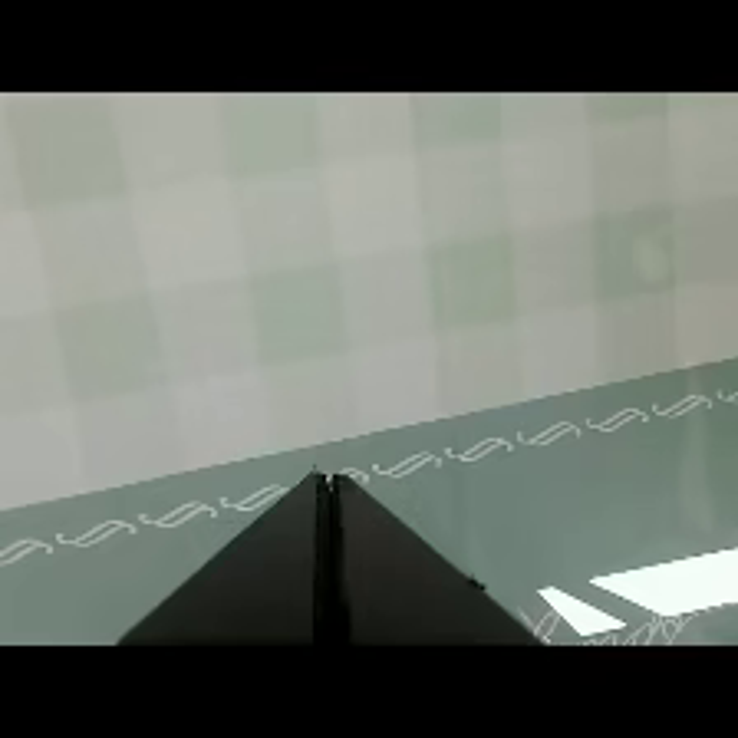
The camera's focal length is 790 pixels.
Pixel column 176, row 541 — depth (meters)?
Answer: approx. 0.345 m
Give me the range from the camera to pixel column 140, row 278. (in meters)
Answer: approx. 0.317 m
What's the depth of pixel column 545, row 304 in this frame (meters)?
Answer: approx. 0.354 m
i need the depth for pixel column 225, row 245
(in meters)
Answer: approx. 0.320 m
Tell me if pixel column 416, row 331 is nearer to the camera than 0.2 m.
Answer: no
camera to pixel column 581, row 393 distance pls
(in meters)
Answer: approx. 0.368 m
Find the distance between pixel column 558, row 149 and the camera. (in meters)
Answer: approx. 0.339 m
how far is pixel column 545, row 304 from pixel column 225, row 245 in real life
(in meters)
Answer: approx. 0.143 m
